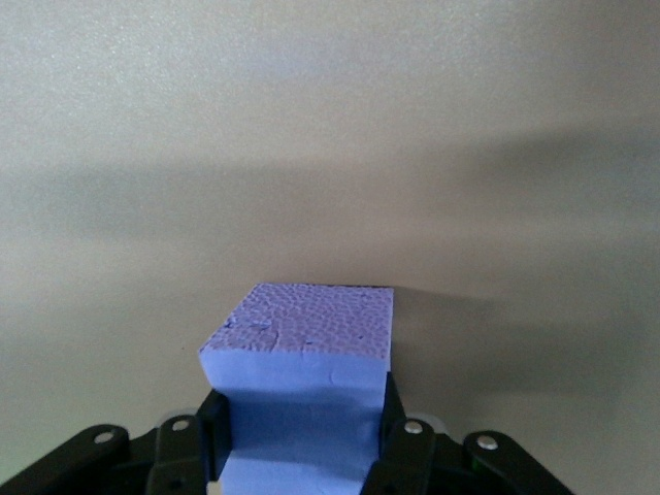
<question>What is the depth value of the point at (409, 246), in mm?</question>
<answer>165 millimeters.</answer>
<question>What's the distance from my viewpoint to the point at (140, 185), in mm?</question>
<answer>168 millimeters.</answer>
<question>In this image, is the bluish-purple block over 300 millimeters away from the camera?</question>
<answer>No.</answer>
